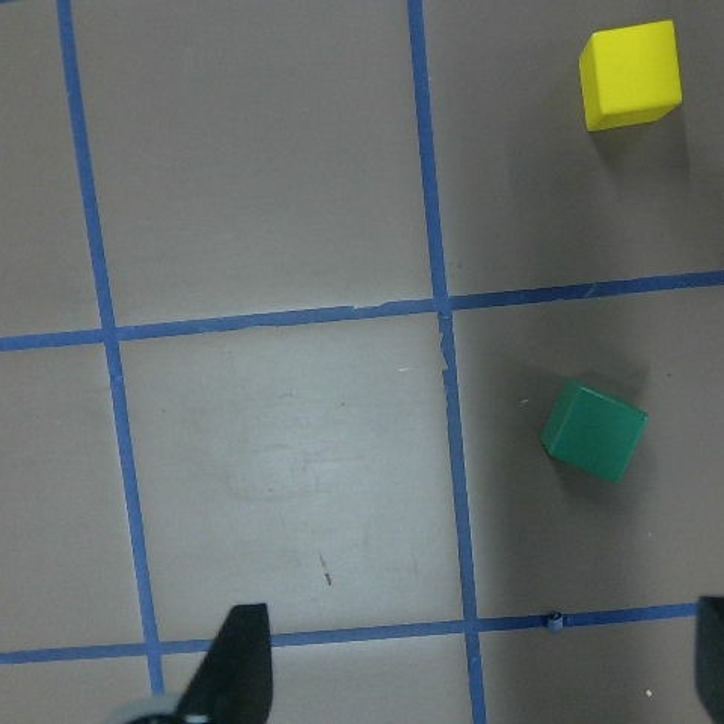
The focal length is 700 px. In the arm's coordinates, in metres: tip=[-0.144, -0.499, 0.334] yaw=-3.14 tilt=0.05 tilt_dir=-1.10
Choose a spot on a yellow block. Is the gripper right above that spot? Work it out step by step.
Yellow block: pixel (628, 64)
Spot straight below the gripper: (456, 413)
Gap right in the picture ≈ 0.106 m
Gap up in the picture ≈ 0.219 m
Picture right, in the arm's axes = (cos(yaw), sin(yaw)) = (cos(-3.14), sin(-3.14)) = (-1.000, -0.002)
Picture up, in the arm's axes = (-sin(yaw), cos(yaw)) = (0.002, -1.000)
Move = gap right · picture right + gap up · picture up = 0.106 · (-1.000, -0.002) + 0.219 · (0.002, -1.000) = (-0.106, -0.219) m
Goal = tip + move = (-0.144, -0.499) + (-0.106, -0.219) = (-0.250, -0.718) m
Distance to move = √((-0.106)² + (-0.219)²) = 0.243 m
Lined up (within 0.02 m)? 0.243 ≥ 0.02, so no
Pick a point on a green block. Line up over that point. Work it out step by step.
Green block: pixel (592, 433)
Spot straight below the gripper: (456, 413)
Gap right in the picture ≈ 0.085 m
Gap up in the picture ≈ -0.007 m
Picture right, in the arm's axes = (cos(yaw), sin(yaw)) = (cos(-3.14), sin(-3.14)) = (-1.000, -0.002)
Picture up, in the arm's axes = (-sin(yaw), cos(yaw)) = (0.002, -1.000)
Move = gap right · picture right + gap up · picture up = 0.085 · (-1.000, -0.002) + (-0.007) · (0.002, -1.000) = (-0.085, 0.007) m
Goal = tip + move = (-0.144, -0.499) + (-0.085, 0.007) = (-0.229, -0.492) m
Distance to move = √((-0.085)² + 0.007²) = 0.085 m
Lined up to begin with (within 0.02 m)? 0.085 ≥ 0.02, so no
